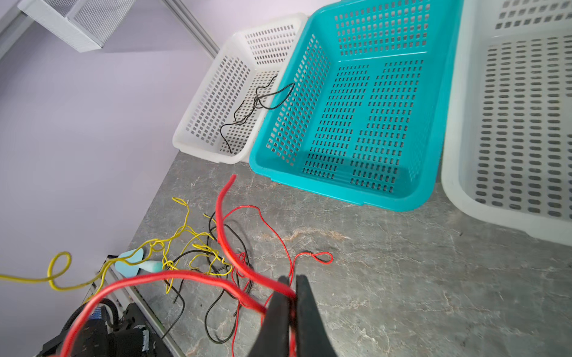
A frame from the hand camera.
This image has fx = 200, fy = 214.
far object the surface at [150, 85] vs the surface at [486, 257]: The surface at [150, 85].
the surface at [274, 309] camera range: 2.8 in.
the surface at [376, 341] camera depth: 10.6 in.
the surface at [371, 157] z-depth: 13.8 in.
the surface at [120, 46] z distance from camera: 21.9 in.
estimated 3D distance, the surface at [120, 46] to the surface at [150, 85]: 4.3 in.
